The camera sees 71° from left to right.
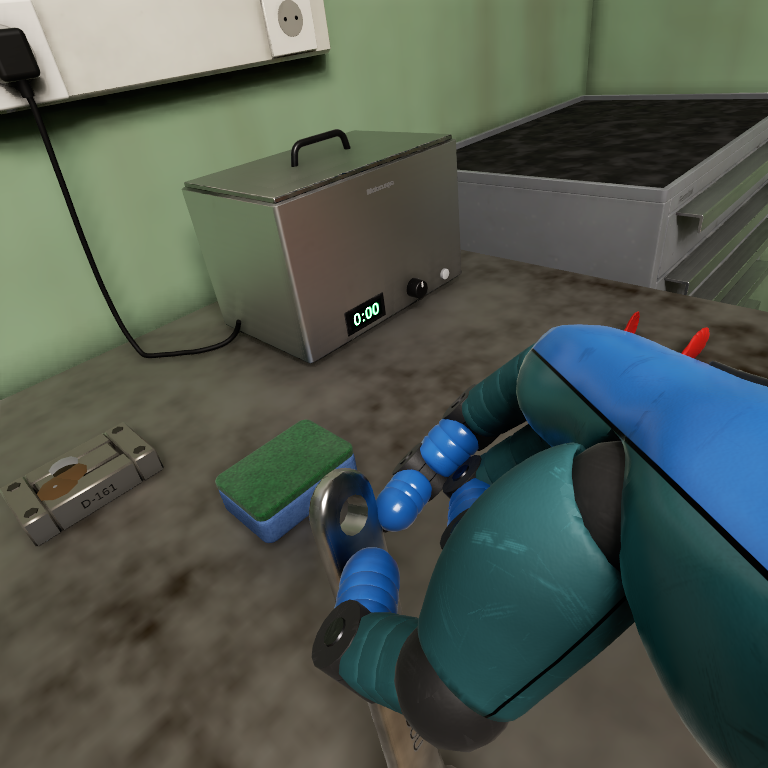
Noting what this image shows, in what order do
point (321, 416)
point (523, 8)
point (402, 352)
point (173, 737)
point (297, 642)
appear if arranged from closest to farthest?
1. point (173, 737)
2. point (297, 642)
3. point (321, 416)
4. point (402, 352)
5. point (523, 8)

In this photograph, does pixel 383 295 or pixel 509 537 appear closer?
pixel 509 537

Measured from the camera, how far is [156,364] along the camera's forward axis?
0.643 meters

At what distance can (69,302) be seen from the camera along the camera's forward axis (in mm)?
651

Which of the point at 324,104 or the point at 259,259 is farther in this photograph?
the point at 324,104

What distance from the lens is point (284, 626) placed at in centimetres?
34.0

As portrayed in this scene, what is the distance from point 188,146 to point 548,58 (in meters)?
0.896

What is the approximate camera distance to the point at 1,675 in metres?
0.336

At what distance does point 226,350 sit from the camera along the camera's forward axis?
65.1cm

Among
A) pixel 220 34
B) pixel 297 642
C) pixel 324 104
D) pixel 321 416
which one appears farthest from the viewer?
pixel 324 104

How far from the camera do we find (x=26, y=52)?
0.491 m

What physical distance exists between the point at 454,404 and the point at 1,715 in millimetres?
341

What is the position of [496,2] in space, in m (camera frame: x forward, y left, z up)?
(1.018, -0.213, 0.721)

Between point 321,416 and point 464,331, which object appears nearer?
point 321,416

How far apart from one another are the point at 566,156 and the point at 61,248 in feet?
2.503

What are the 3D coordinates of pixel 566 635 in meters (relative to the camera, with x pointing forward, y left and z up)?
(0.080, -0.027, -0.037)

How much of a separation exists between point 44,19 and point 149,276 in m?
0.285

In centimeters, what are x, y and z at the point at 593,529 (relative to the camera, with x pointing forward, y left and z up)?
(7.9, -3.1, -2.1)

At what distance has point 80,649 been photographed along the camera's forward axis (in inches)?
13.56

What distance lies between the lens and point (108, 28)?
0.558 meters

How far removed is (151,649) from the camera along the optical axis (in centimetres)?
33.9

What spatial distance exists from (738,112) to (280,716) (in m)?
1.227

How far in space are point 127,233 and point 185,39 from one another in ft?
0.764
